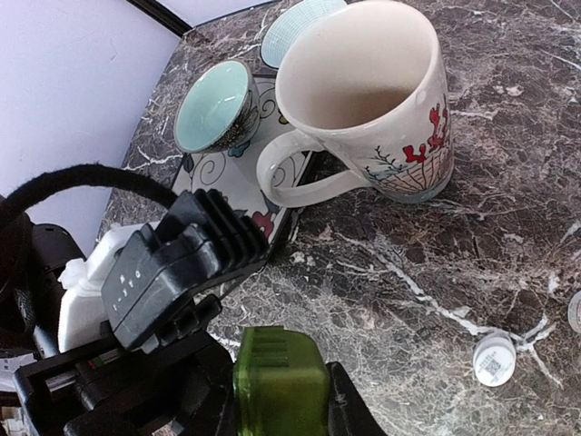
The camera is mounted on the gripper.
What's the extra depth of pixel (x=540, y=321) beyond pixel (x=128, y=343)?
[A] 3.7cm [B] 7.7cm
B
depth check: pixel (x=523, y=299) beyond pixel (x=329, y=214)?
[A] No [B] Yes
A
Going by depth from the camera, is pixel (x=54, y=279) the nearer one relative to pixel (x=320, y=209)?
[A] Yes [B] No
A
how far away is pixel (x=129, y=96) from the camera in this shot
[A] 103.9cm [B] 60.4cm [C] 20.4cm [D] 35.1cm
B
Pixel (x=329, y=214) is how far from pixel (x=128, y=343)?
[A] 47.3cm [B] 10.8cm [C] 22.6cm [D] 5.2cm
C
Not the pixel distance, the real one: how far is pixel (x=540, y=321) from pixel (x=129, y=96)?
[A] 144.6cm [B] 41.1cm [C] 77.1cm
C
